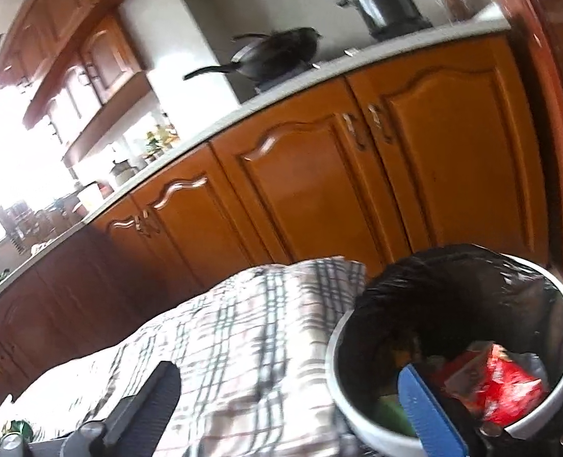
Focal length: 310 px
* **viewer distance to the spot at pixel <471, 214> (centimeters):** 78
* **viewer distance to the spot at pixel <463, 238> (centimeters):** 82
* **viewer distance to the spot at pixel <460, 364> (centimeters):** 27
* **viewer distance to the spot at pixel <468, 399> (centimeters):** 22
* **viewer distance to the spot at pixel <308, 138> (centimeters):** 84
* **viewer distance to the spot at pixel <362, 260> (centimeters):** 96
